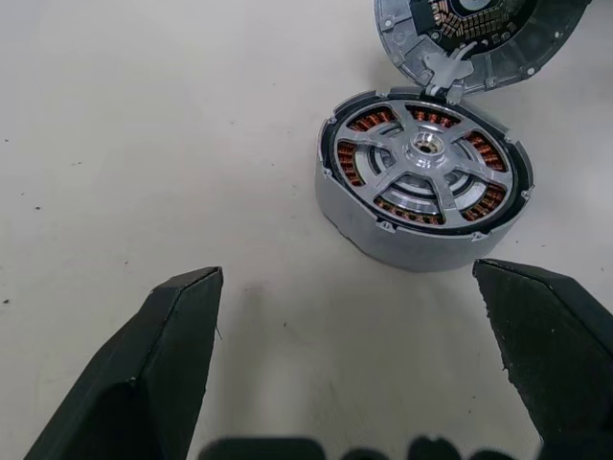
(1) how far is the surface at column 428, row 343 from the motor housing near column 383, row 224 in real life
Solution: 4.5 cm
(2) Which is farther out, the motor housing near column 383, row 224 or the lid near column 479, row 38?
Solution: The lid
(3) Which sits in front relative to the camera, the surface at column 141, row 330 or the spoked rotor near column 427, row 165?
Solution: The surface at column 141, row 330
